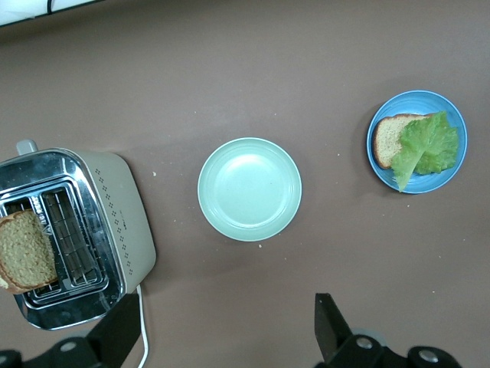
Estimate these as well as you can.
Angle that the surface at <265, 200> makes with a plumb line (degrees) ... 88
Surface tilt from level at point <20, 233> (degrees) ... 75
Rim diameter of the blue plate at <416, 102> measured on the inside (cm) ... 17.8
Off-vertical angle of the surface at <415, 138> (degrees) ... 63
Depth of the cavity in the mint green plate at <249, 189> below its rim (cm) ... 1.5
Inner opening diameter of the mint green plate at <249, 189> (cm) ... 18.4
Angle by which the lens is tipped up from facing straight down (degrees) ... 4
